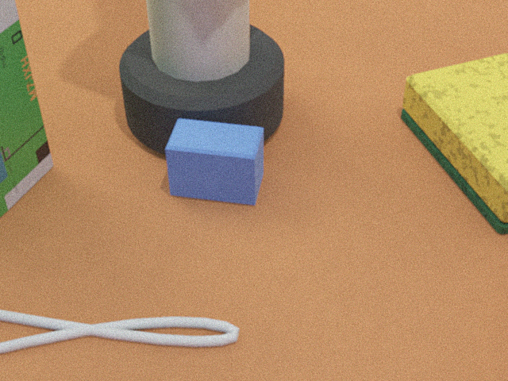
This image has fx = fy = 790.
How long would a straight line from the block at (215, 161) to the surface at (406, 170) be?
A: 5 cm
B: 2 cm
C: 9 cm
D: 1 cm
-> C
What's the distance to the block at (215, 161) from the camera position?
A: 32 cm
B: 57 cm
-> A
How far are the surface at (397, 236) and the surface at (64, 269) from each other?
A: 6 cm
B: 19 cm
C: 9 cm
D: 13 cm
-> D
